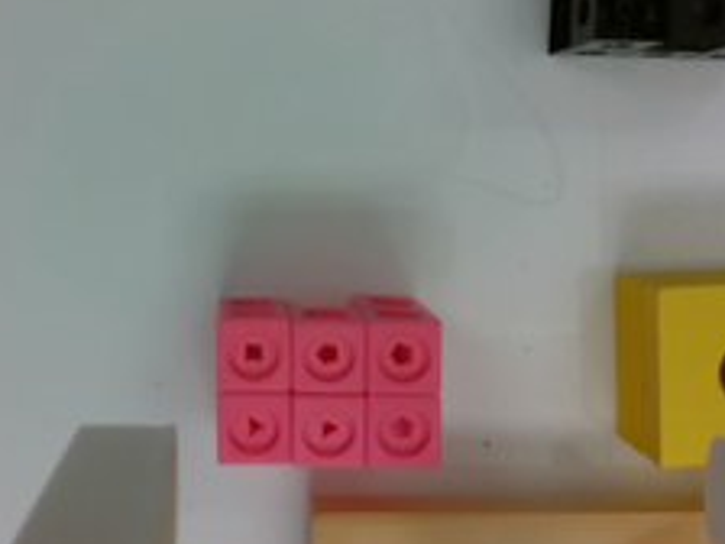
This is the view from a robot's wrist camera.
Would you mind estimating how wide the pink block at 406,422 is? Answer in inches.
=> About 0.7 inches.
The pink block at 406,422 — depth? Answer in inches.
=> About 10.4 inches.
